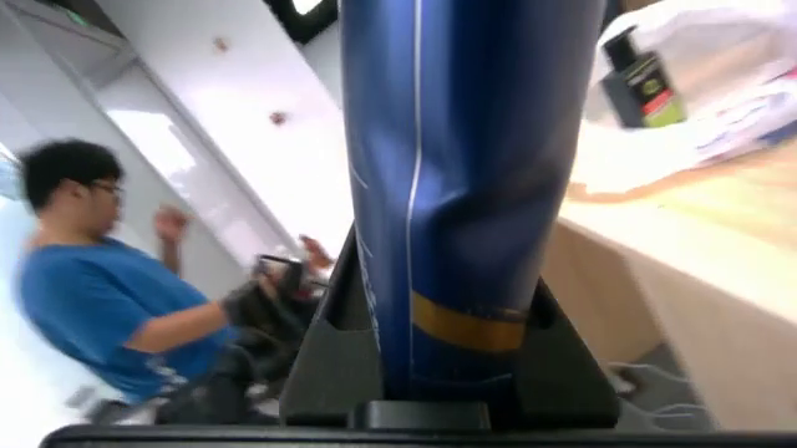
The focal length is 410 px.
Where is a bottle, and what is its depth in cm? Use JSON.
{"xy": [645, 100], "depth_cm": 50.3}
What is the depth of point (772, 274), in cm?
28.0
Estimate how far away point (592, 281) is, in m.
1.32
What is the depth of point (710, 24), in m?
0.52
